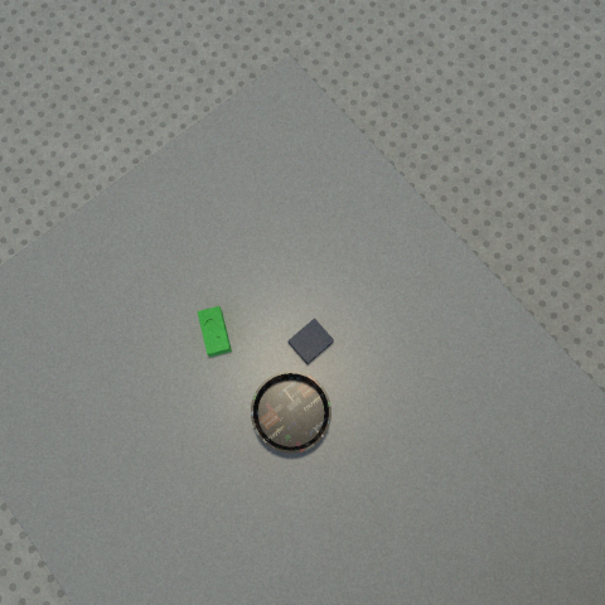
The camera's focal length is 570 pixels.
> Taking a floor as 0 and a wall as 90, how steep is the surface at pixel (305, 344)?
roughly 0°
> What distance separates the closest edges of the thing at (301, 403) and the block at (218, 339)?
roughly 8 centimeters
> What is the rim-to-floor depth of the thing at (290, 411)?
roughly 7 centimeters
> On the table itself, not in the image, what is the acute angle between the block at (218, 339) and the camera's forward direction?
roughly 19°
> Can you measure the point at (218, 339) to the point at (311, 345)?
roughly 16 centimeters
